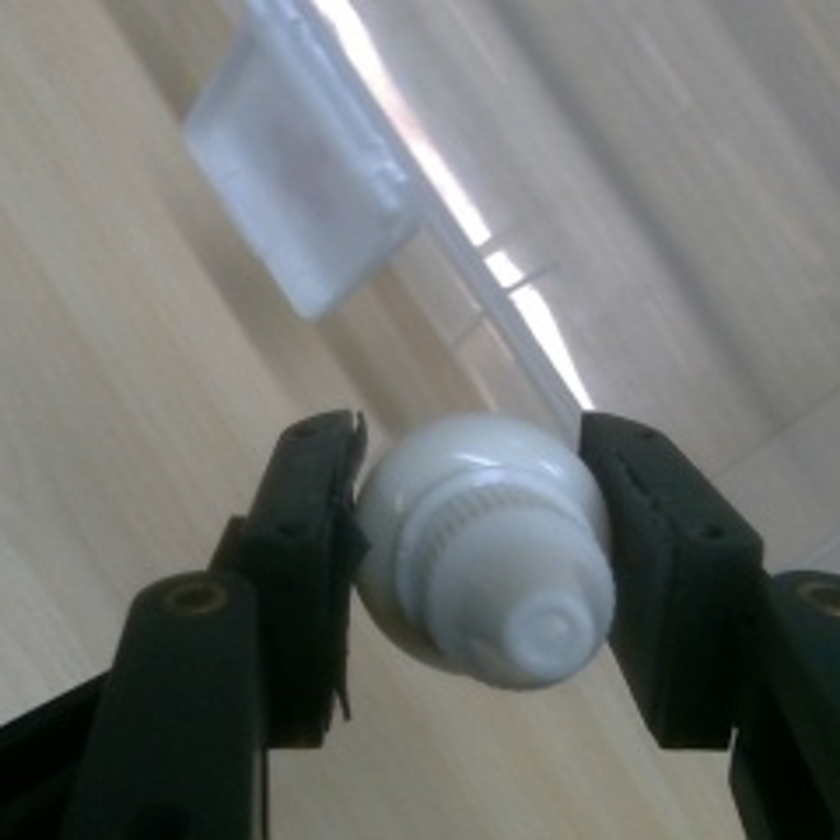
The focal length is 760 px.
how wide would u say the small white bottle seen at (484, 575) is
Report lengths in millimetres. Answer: around 26 millimetres
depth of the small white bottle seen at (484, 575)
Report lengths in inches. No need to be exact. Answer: around 3 inches
